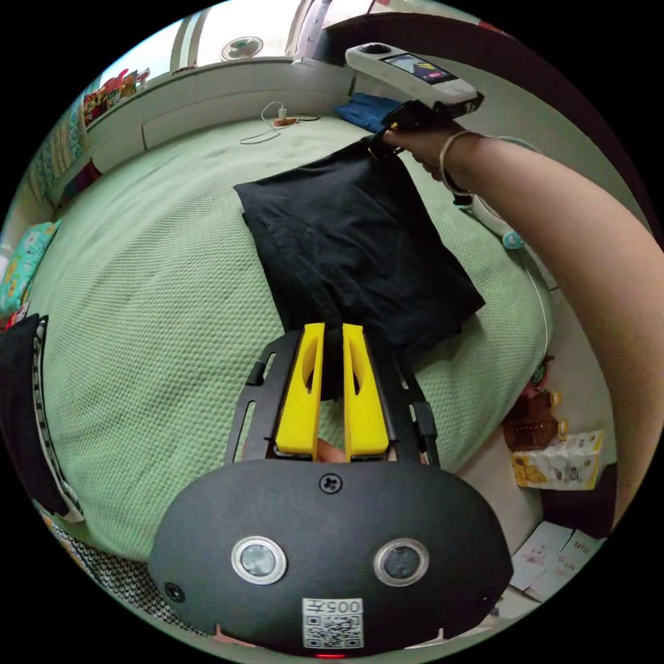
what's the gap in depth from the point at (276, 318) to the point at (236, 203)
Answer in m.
0.072 meters.
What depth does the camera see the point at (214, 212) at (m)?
Estimated at 0.269 meters.
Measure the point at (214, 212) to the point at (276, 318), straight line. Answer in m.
It comes to 0.267 meters.
